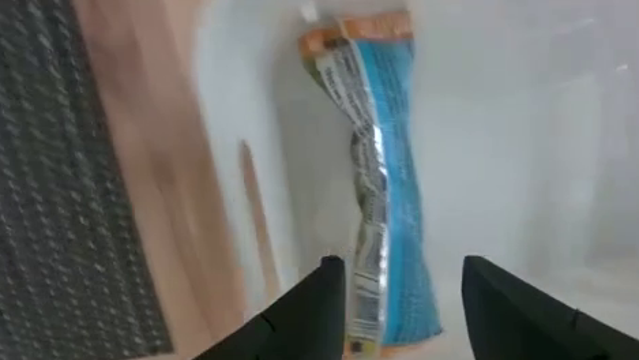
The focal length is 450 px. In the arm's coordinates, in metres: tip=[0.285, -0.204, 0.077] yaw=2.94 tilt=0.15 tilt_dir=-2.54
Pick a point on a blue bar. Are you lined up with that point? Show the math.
Blue bar: pixel (382, 194)
Going straight down, the gripper lands at: (389, 224)
Offset right in the picture ≈ -0.002 m
Offset up in the picture ≈ 0.010 m
Picture right, in the arm's axes = (cos(yaw), sin(yaw)) = (cos(2.94), sin(2.94)) = (-0.980, 0.200)
Picture up, in the arm's axes = (-sin(yaw), cos(yaw)) = (-0.200, -0.980)
Move = offset right · picture right + offset up · picture up = -0.002 · (-0.980, 0.200) + 0.010 · (-0.200, -0.980) = (0.000, -0.010) m
Goal = tip + move = (0.285, -0.204) + (0.000, -0.010) = (0.285, -0.214) m
Length of the move = √(0.000² + (-0.010)²) = 0.010 m
Lined up (within 0.02 m)? 0.010 < 0.02, so yes
